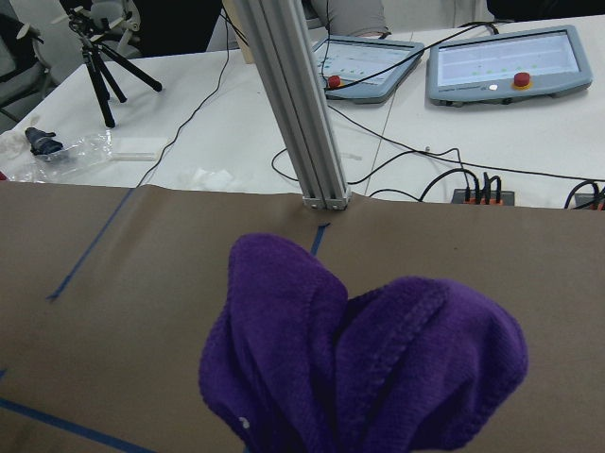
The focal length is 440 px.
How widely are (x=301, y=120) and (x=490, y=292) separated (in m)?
0.302

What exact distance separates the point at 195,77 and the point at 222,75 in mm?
91

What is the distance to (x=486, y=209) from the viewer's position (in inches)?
22.97

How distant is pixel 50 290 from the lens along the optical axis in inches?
27.64

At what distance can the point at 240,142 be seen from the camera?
1016 millimetres

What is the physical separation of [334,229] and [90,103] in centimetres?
108.0

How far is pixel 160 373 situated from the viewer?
0.551 m

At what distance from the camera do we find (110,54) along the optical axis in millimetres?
1203

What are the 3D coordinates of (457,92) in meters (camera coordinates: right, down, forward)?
(0.310, -0.269, 0.883)

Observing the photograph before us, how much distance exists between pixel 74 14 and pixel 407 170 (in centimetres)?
93.8

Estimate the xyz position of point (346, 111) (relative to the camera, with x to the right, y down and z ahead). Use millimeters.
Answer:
(97, -256, 987)

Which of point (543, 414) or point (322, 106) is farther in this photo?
point (322, 106)

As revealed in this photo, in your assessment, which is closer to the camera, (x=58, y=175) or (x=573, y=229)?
(x=573, y=229)

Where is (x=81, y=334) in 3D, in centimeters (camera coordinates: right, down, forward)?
(-31.8, 15.7, 62.5)

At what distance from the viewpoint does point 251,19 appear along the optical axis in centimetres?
45.1

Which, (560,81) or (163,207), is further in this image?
(560,81)

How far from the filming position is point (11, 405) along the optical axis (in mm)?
577

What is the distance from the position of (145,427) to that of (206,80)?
3.275 feet

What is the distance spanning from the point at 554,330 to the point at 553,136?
1.470 ft

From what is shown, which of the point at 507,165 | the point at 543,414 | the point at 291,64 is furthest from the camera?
the point at 507,165

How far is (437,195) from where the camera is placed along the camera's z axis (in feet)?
2.472

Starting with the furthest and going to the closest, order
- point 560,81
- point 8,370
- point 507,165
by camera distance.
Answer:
point 560,81, point 507,165, point 8,370

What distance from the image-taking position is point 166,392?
53.1cm
